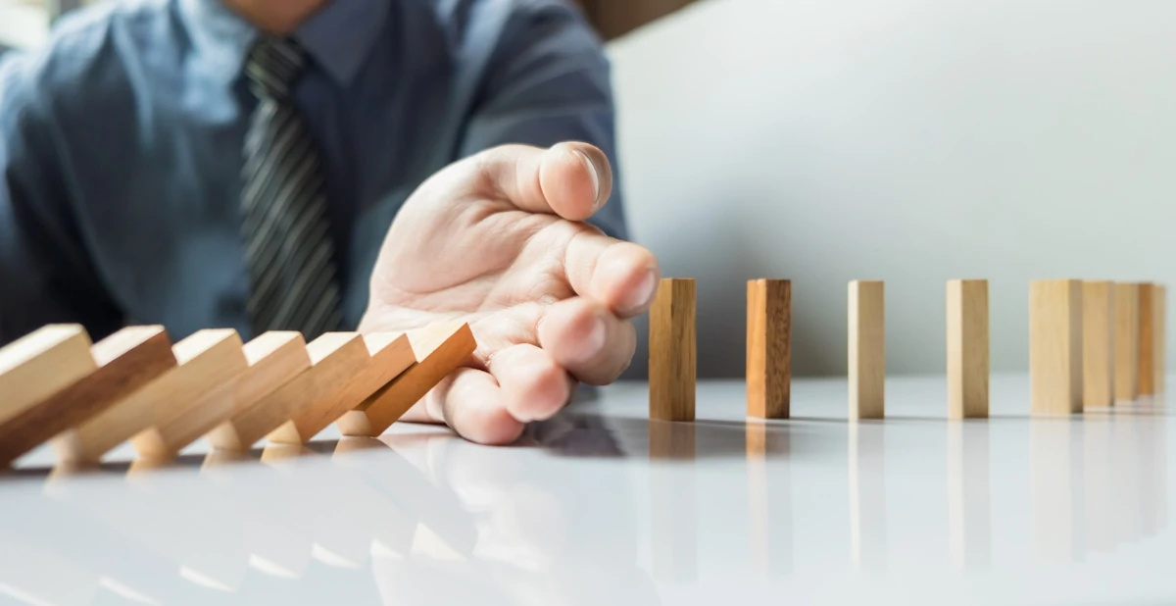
Operator: Please report the distance between the lens and the striped necktie. Measure in millimeters. Roughly is fine. Number only.
Robot: 958
Operator: Please report the distance between the lens and point (289, 48). Measure in millimeters. Roughly is fine. Number only.
Robot: 997
Operator: Please report the distance between the lens and point (760, 125). Measure in millimeters. Roughly is fine. Number only.
Robot: 1097
Operator: Please report the distance between the lens and point (548, 94). Measure in millimeters. Roughly is fine. Number only.
Robot: 1018
Operator: Please report the distance between the lens and point (1022, 132). Measure in millimeters. Roughly is fine. Number only.
Robot: 927
Operator: Between the striped necktie at pixel (286, 205) and point (548, 94), what's the distance, in millimeters? Roughly is fine. Number only.
Robot: 235
Operator: How far from point (760, 125) is point (1022, 132), in millimeters? Roughly is fine. Number only.
Robot: 246
